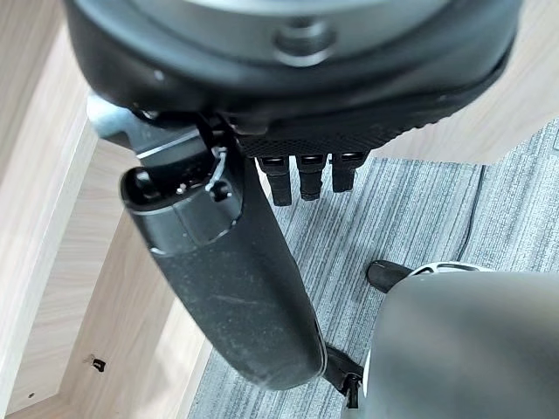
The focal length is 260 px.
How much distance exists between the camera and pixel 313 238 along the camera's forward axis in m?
0.614

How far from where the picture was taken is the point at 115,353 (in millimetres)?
613

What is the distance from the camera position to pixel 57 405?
1.930ft

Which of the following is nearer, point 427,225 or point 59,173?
point 59,173

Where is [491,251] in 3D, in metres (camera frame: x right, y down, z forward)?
(0.417, 0.066, 0.517)

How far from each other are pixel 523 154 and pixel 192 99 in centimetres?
69.8

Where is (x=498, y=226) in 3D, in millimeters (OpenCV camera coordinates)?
(433, 16, 519)

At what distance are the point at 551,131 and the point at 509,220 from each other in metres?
0.197

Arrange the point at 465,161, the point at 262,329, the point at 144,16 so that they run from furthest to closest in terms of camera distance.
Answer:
the point at 465,161, the point at 262,329, the point at 144,16

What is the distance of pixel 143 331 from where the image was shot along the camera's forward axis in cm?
60.1

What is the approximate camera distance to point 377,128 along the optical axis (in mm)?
65

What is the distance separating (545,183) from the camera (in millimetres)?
507

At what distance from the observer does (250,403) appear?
60.9cm

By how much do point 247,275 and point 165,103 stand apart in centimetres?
4.3

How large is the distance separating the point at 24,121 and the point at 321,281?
54.4 centimetres

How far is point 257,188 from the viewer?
71mm

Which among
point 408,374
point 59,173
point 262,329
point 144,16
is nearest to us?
point 144,16

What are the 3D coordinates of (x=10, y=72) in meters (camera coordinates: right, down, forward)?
(-0.276, -0.150, 0.265)

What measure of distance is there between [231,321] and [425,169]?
1.978 ft

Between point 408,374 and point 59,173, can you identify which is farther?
point 59,173

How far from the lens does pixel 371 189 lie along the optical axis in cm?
58.8

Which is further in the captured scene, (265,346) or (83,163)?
(83,163)

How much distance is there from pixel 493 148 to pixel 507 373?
1.661 feet
